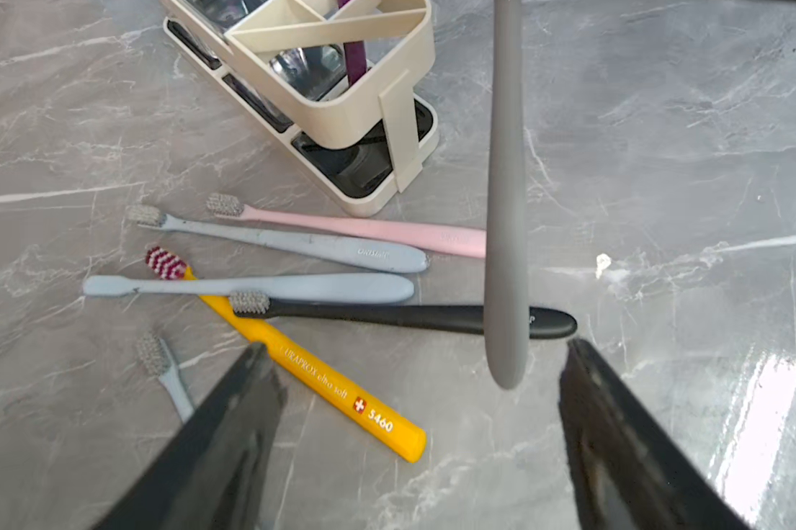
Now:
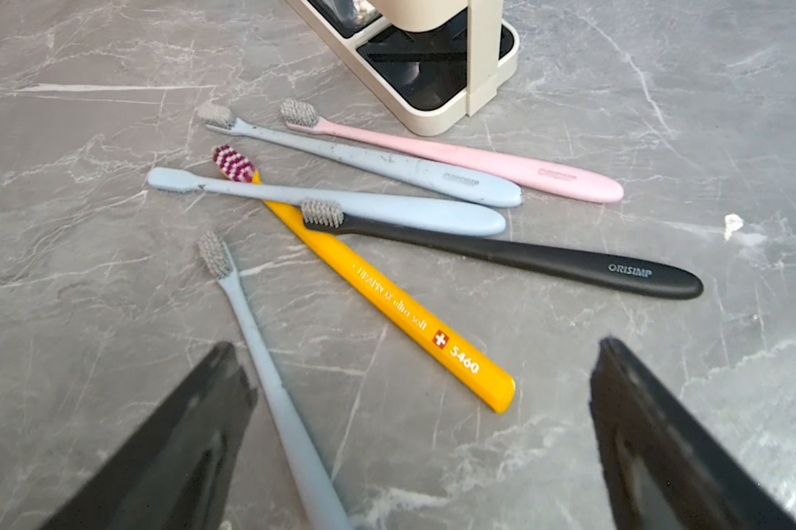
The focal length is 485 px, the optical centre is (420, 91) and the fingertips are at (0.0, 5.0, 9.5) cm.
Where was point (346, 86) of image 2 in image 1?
[269, 170]
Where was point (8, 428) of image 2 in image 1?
out of view
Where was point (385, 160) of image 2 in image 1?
[306, 242]
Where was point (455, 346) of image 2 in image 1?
[372, 409]
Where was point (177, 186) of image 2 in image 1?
[112, 292]
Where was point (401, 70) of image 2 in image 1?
[327, 156]
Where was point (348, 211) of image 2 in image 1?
[273, 295]
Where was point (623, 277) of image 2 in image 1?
[513, 325]
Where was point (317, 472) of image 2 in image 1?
out of view
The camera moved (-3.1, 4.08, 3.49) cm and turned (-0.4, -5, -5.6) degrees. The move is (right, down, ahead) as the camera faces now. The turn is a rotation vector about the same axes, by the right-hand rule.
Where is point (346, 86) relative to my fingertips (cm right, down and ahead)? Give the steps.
In image 1: (269, 170)
Lens distortion: small, but non-square pixels can throw off triangulation
Depth ≈ 29.5 cm
Right of the camera = (x - centre x) · depth / focal length = (346 - 420) · 29.5 / 485 = -4.5 cm
Down from the camera = (y - centre y) · depth / focal length = (86 - 91) · 29.5 / 485 = -0.3 cm
From the fingertips = (right, down, depth) - fingertips = (-4.5, -0.3, 29.5) - (0.0, 5.0, 9.5) = (-4.5, -5.3, 20.0) cm
If I closed now, would that point be between the fingertips? no
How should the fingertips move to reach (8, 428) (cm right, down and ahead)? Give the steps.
In image 1: out of view, so can't triangulate
Depth ≈ 20.8 cm
Right of the camera ≈ -17.7 cm
Down from the camera ≈ 13.6 cm
From the fingertips = (right, down, depth) - fingertips = (-17.7, 13.6, 20.8) - (0.0, 5.0, 9.5) = (-17.7, 8.6, 11.3) cm
If I closed now, would that point be between the fingertips? no
